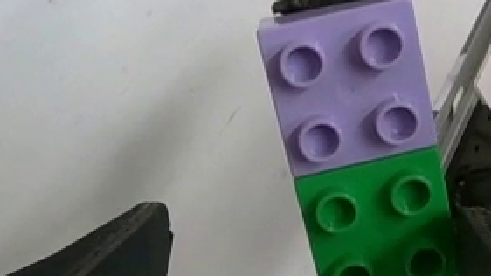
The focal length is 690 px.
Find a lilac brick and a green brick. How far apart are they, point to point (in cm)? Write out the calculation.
Lilac brick: at (345, 69), depth ≈ 13.8 cm
Green brick: at (376, 215), depth ≈ 14.7 cm
Gap across the image ≈ 3.1 cm
Depth gap = 14.7 - 13.8 = 0.9 cm
Distance = √(gap across the image² + depth gap²) = √(3.1² + 0.9²) = 3.2 cm
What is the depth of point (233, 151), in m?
0.43
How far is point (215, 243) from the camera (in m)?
0.41
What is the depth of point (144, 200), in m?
0.38
